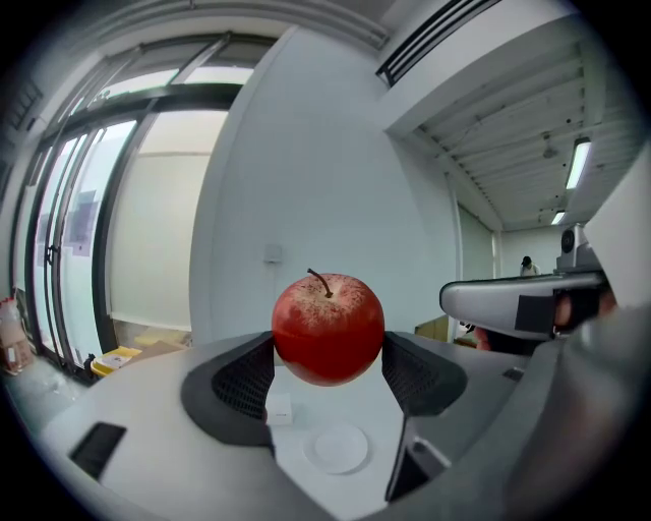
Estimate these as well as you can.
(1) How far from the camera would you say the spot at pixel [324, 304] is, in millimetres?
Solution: That's 75 millimetres.
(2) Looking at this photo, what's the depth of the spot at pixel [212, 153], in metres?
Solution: About 0.550 metres from the camera.
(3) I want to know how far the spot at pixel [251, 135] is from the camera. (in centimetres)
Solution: It's roughly 64.1 centimetres from the lens.
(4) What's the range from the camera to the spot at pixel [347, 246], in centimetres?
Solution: Approximately 84.6 centimetres.
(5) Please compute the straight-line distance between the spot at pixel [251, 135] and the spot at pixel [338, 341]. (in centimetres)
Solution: My estimate is 99.1 centimetres.
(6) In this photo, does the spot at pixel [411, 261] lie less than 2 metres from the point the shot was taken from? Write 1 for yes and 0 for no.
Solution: 1
